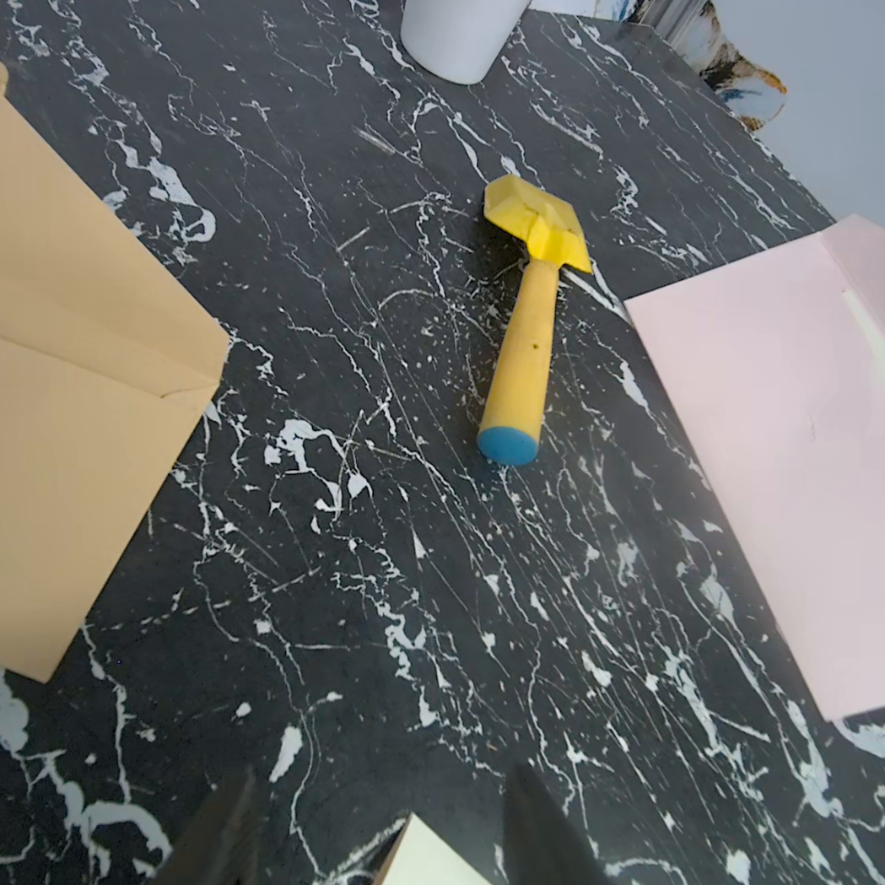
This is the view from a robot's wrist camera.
How far off is the cream envelope at 871,381 from the hand's fingertips? (in metres) Tell me briefly.
About 0.312 m.

How far ahead of the fingertips is the yellow toy hammer, measured along the gripper's pointing direction? (in metres) Tell me briefly.
About 0.256 m along the axis.

If the end effector should aim straight at the yellow toy hammer, what in-plane move is needed? (in metres) Tell me briefly.
Correction is 0.071 m to the right and 0.071 m up.

